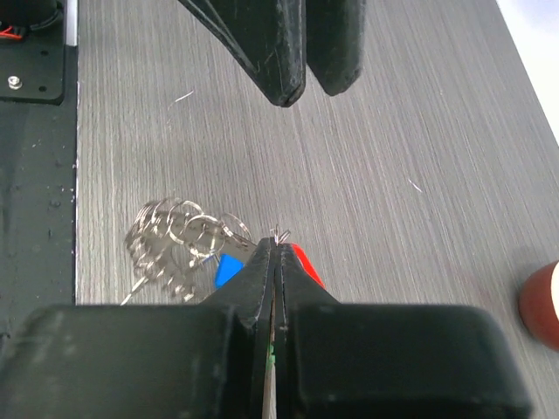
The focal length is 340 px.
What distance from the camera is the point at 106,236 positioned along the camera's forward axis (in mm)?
291

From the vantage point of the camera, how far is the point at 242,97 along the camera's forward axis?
38.3 cm

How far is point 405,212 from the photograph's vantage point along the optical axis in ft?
1.34

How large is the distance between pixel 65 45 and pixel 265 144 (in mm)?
218

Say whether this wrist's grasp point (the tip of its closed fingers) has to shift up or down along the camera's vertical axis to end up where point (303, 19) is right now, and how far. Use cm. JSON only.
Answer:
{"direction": "up", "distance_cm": 7.3}

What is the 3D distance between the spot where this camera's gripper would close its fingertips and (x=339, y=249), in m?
0.22

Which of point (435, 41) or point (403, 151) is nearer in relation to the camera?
point (403, 151)

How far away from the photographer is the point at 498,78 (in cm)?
56.8

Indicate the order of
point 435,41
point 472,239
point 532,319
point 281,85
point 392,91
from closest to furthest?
point 281,85, point 532,319, point 472,239, point 392,91, point 435,41

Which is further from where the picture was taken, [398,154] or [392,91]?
[392,91]

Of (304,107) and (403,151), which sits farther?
(403,151)

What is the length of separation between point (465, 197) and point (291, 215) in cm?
25.3

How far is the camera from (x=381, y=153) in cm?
42.7

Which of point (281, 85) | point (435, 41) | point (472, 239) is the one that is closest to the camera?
point (281, 85)

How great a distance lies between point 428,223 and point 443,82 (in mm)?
241

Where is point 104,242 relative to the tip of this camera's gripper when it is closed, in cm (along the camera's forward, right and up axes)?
(14.0, -14.7, -1.0)

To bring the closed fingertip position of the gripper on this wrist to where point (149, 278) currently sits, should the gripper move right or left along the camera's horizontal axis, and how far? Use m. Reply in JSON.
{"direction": "left", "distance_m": 0.109}

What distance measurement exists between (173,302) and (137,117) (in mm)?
182

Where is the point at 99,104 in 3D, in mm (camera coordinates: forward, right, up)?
(326, -175, 101)

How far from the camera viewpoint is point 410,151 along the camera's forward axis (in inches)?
17.51

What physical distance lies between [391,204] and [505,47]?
0.44 metres

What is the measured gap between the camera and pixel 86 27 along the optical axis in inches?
13.68

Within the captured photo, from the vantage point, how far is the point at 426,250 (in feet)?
1.31

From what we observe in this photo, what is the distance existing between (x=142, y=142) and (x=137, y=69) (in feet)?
0.28

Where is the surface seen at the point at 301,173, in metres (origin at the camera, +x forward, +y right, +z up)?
(0.377, 0.023, 0.039)

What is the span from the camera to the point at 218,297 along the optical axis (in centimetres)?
8.5

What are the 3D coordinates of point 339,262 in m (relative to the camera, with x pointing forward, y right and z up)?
(0.358, 0.061, -0.056)
